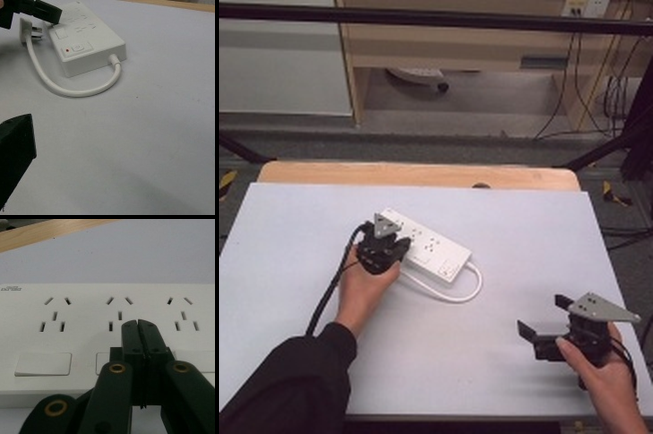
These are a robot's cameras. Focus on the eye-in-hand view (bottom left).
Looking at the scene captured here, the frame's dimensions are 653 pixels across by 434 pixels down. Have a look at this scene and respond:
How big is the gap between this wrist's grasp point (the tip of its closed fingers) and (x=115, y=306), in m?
0.034

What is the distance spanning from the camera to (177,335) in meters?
0.121

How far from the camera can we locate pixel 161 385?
2.95 inches

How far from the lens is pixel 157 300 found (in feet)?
0.457

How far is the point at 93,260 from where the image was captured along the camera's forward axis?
8.32 inches

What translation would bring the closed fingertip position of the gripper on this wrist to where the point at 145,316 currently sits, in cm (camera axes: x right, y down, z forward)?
(1.0, -1.5, 1.8)

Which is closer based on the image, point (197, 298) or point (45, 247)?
point (197, 298)

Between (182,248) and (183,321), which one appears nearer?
(183,321)

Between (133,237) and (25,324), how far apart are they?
7.04 inches

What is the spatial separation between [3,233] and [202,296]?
289 mm

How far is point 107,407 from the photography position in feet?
0.179

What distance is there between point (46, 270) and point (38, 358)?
11.9cm

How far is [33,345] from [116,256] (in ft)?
0.472

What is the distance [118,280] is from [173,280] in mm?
55

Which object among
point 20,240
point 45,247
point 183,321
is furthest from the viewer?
point 20,240

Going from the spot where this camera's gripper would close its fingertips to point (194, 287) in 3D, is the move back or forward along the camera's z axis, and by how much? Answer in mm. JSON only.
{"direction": "forward", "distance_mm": 35}

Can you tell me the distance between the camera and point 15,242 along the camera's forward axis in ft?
0.902

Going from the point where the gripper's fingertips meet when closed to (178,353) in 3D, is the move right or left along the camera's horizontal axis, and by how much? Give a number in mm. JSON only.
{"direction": "right", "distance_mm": 26}

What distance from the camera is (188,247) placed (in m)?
0.227

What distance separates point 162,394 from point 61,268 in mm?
169

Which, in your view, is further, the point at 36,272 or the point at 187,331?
the point at 36,272

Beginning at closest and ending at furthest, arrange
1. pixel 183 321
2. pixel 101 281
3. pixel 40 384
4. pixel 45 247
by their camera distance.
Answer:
pixel 40 384 → pixel 183 321 → pixel 101 281 → pixel 45 247

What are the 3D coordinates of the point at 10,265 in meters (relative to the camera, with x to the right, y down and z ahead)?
(-0.100, -0.063, 0.206)

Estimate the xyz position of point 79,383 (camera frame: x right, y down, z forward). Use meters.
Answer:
(-0.015, 0.030, 0.103)

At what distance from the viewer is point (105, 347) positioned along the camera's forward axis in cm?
11.6

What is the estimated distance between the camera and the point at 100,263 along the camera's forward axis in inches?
8.21

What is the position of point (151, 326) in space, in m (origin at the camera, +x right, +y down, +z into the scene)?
(0.021, 0.000, 0.093)
